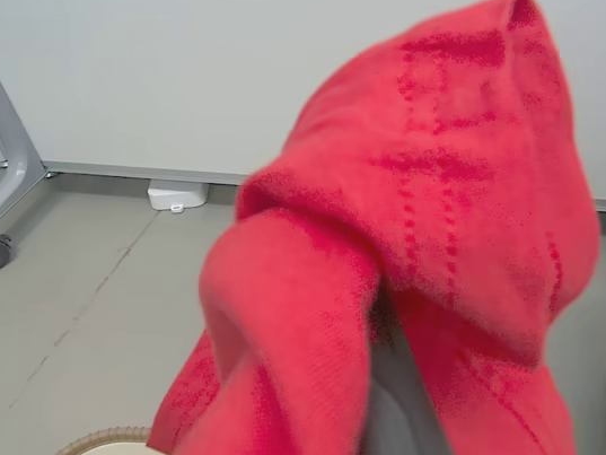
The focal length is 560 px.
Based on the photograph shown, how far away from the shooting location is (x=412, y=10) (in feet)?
2.007

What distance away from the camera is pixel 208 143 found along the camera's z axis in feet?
2.690

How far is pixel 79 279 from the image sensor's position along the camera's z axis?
2.704 ft

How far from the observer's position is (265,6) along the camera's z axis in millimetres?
656

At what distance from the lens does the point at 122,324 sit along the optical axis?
749 mm

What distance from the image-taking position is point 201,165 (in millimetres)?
851

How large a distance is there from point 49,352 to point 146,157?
0.320 metres

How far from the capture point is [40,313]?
780 mm

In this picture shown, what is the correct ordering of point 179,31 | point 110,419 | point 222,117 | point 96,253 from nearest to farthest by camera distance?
1. point 110,419
2. point 179,31
3. point 222,117
4. point 96,253

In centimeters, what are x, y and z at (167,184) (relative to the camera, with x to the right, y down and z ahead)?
(-22.1, -7.1, 91.9)

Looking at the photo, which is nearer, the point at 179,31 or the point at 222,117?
the point at 179,31

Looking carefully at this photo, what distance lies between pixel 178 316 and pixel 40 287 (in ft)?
0.763

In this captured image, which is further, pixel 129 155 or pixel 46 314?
pixel 129 155

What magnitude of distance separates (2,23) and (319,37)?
1.465ft

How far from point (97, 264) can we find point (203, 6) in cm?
40.8

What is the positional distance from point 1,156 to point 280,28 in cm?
62.9

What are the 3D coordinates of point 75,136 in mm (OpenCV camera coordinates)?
(-354, -142, 880)

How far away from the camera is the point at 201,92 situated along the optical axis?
2.501 ft

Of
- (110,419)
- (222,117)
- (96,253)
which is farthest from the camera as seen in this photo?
(96,253)

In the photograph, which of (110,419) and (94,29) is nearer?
(110,419)

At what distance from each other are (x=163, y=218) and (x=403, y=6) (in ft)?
1.666

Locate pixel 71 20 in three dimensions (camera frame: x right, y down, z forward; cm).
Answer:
(-30.3, -27.1, 74.3)

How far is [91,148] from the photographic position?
891 millimetres
